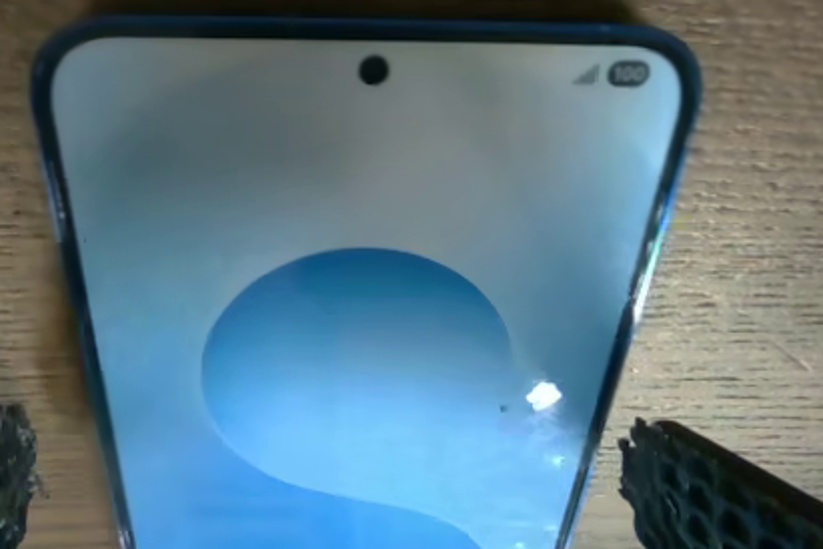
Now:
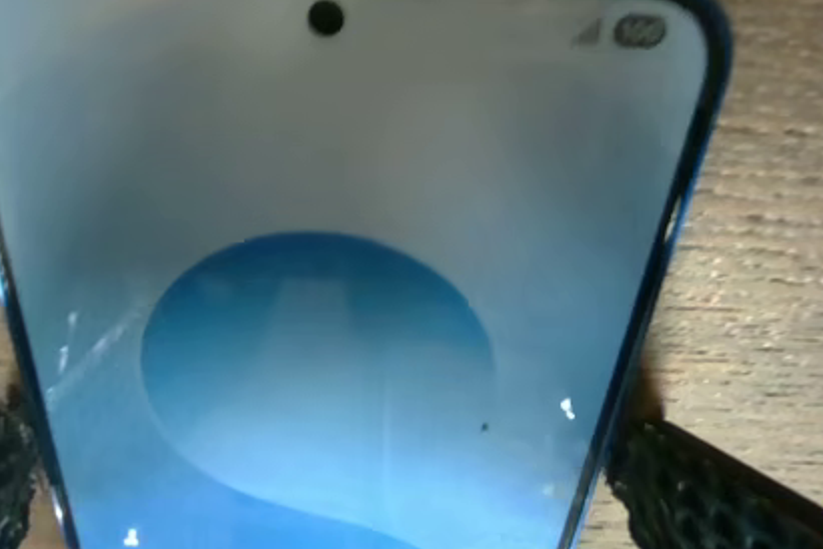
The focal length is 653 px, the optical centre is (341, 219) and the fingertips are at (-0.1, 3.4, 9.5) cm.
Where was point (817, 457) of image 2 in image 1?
[696, 373]
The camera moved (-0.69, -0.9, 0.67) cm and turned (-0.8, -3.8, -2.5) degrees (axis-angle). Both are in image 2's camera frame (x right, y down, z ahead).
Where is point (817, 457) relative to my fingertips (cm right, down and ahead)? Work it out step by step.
Same point in image 1: (696, 373)
Lens distortion: small
Without the rotation = (696, 373) rotated by (0.8, 3.8, 2.5) degrees = (746, 386)
Shift in x = 746 - 817 = -71 px
Pixels from centre = 746 - 341 = 405 px
Depth = (focal length * move right - pixels from centre * move ahead) / shift = (653 * (-0.69) - 405 * 0.67) / (-71) = (-450.57 - 271.35) / (-71) = -721.92 / (-71) = 10.2 cm
Right of the camera ≈ 7.6 cm
Down from the camera ≈ 3.8 cm
From the fingertips = (right, down, depth) - fingertips = (7.6, 3.8, 10.2) - (-0.1, 3.4, 9.5) = (7.7, 0.4, 0.7) cm
If I closed now, would that point be between the fingertips? no
